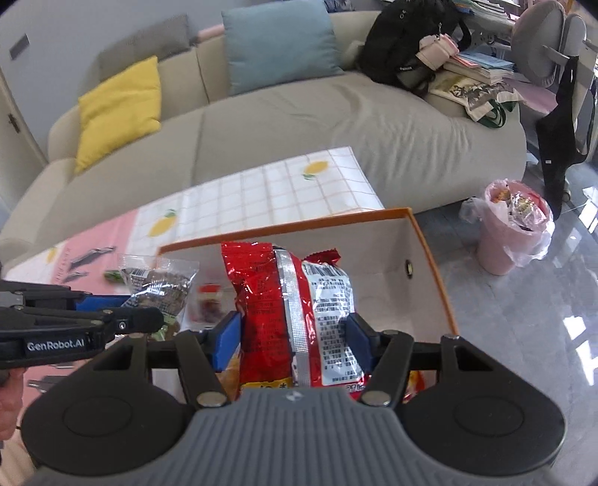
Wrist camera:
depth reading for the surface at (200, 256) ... 32.3 cm
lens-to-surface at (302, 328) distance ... 12.5 cm
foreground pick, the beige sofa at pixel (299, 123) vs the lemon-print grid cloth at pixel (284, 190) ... the lemon-print grid cloth
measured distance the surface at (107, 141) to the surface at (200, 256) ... 92.8 cm
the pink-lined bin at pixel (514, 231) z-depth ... 54.5 cm
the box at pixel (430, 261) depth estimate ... 23.3 cm
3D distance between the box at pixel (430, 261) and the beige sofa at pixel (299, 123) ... 56.5 cm
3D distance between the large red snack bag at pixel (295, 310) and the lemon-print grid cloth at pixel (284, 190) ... 41.7 cm
